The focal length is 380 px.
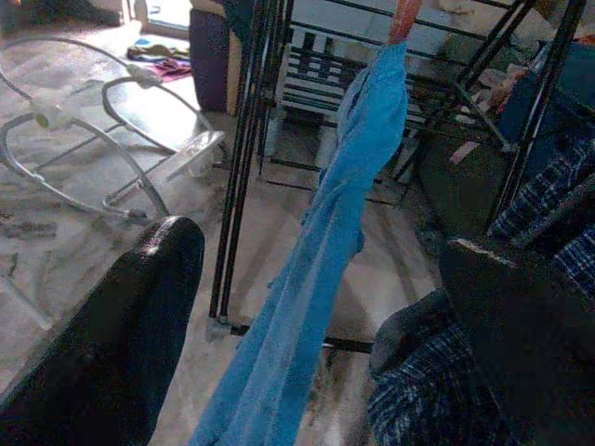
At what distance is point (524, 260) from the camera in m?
0.078

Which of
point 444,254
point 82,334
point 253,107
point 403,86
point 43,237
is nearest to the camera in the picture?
point 82,334

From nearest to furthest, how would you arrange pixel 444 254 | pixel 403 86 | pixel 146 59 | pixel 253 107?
1. pixel 444 254
2. pixel 403 86
3. pixel 253 107
4. pixel 146 59

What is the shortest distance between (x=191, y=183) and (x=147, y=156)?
0.669ft

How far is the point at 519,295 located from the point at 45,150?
1.444m

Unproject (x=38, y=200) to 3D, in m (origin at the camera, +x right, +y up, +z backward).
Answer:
(-0.733, 0.064, -1.054)

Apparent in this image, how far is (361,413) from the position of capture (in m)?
0.812

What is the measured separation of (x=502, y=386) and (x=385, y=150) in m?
0.142

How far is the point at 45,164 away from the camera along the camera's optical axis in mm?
1147

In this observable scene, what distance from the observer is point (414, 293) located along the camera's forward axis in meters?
1.078

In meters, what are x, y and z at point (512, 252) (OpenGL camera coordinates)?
(0.045, -0.006, -0.081)

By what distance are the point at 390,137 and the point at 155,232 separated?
146 millimetres

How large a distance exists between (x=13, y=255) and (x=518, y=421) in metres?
1.113

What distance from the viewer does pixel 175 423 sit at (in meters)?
0.719

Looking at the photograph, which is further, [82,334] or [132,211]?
[132,211]

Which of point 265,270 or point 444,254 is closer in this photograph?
point 444,254

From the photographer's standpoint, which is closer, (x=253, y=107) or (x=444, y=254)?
(x=444, y=254)

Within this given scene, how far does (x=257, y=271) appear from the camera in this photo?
1013 mm

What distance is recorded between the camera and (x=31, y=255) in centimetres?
91.7

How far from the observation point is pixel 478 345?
86mm

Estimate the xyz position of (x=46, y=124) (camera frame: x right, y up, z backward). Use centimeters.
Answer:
(-61.4, 24.0, -91.2)

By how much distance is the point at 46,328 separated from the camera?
0.795m

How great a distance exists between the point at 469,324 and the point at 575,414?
3.0cm
